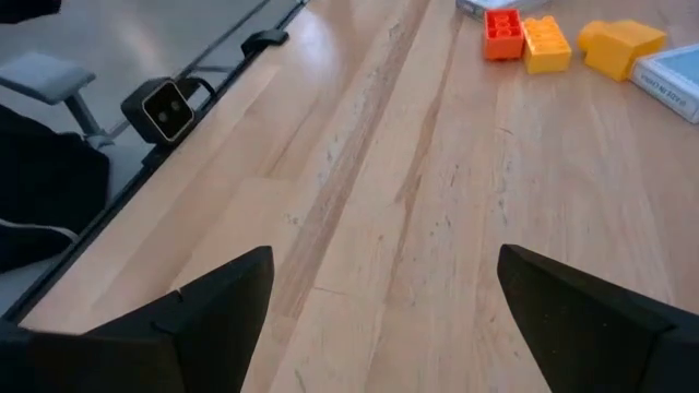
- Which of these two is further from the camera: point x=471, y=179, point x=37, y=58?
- point x=37, y=58
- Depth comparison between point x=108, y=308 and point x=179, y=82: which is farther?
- point x=179, y=82
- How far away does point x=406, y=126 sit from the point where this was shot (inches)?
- roughly 11.8 inches
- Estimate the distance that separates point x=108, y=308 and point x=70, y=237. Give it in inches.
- roughly 14.5 inches
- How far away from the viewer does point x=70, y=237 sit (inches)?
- roughly 19.8 inches
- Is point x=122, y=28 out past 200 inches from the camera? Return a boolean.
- false
